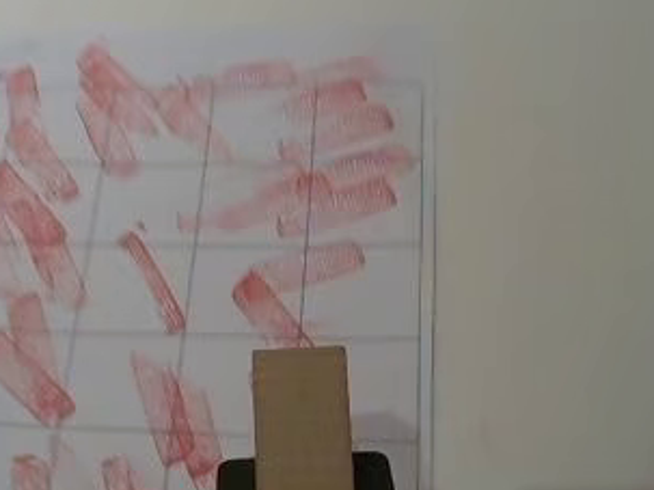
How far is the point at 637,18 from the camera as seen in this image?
1.010 ft

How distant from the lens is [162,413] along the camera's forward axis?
0.895 feet

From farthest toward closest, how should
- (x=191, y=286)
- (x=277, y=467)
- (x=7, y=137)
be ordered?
1. (x=7, y=137)
2. (x=191, y=286)
3. (x=277, y=467)

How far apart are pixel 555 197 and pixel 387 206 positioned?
56 millimetres

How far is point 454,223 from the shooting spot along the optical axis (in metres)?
0.287

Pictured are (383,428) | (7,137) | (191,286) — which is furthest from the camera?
(7,137)

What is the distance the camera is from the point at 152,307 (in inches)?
11.28

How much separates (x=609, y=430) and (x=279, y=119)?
15.2 centimetres

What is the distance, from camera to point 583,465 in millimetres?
255

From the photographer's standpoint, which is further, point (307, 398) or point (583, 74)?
point (583, 74)

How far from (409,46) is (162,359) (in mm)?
143

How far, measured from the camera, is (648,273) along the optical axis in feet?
0.902

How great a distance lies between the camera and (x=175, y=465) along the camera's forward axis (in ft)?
0.873

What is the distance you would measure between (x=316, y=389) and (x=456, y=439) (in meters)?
0.113

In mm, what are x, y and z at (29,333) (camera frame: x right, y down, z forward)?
(-103, 31, 288)

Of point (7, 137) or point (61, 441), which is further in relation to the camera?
point (7, 137)

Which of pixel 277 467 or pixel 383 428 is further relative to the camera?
pixel 383 428

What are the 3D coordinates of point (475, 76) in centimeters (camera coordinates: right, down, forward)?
(5.3, -6.0, 30.6)

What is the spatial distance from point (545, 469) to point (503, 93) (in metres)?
0.129

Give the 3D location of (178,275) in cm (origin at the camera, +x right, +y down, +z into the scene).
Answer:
(-5.1, 1.0, 29.0)

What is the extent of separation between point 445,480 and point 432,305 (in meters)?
0.055

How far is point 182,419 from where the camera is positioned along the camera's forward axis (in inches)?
10.69

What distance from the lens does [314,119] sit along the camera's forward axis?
0.306m
